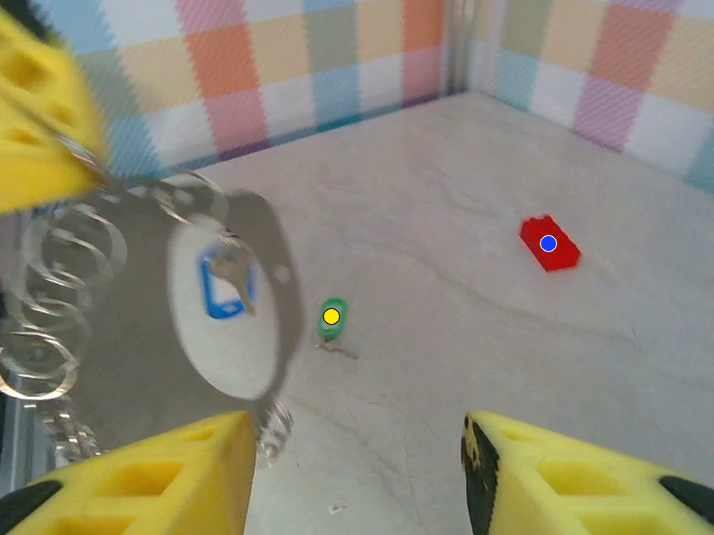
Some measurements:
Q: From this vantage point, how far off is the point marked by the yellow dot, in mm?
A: 397
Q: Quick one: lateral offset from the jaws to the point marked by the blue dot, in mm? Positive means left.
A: -192
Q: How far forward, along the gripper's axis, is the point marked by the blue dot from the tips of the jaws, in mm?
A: 334
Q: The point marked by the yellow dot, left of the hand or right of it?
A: left
